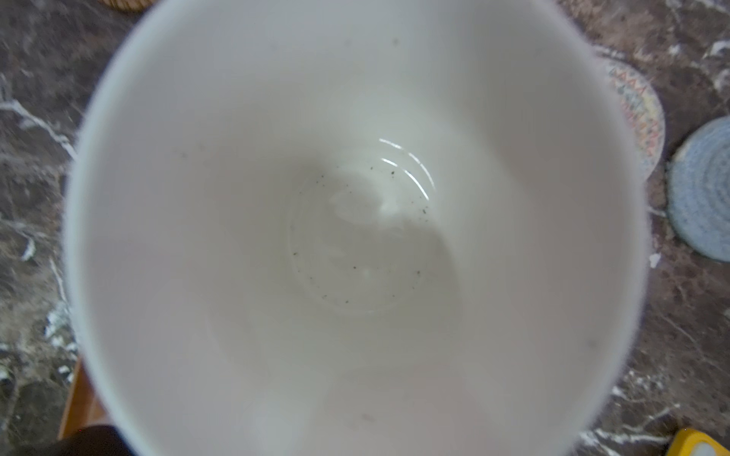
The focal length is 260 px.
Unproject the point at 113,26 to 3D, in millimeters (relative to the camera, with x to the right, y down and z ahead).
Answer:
(-211, -160, 217)

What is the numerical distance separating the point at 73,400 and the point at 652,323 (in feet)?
1.463

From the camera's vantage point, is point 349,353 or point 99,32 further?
point 99,32

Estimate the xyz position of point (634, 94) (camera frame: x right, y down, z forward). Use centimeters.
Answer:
(21.4, -9.8, 20.1)

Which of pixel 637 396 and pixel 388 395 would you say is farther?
pixel 637 396

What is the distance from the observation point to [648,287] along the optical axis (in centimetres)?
20.2

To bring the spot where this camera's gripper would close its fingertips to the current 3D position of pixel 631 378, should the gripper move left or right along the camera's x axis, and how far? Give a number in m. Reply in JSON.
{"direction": "right", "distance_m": 0.211}

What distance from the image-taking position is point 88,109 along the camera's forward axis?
0.701 ft

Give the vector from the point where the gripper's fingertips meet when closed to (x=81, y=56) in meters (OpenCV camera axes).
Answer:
(-0.236, -0.186, 0.121)

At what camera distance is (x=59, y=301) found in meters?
0.206

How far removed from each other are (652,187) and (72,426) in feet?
1.582

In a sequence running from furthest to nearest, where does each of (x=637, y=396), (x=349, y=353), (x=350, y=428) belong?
(x=637, y=396) → (x=349, y=353) → (x=350, y=428)

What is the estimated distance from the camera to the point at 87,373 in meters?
0.195

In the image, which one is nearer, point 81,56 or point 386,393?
point 386,393

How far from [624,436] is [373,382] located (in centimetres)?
25.6

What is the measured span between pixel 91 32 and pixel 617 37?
439mm

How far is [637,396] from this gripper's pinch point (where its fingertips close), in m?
0.250

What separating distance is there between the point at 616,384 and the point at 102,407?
0.401 meters

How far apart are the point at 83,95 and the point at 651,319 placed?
492 millimetres

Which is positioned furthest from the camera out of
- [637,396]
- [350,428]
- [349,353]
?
[637,396]

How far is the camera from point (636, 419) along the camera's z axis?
198 mm

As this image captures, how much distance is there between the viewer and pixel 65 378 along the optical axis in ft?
0.669

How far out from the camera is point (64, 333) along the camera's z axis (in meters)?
0.205

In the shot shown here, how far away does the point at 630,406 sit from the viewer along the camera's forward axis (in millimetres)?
199

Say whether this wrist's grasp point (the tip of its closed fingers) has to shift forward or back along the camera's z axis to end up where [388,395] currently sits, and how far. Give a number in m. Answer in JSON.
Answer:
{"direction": "back", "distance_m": 0.025}

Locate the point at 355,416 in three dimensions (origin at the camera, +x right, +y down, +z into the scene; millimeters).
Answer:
(-2, 46, 67)

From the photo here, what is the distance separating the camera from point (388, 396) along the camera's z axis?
0.227 ft
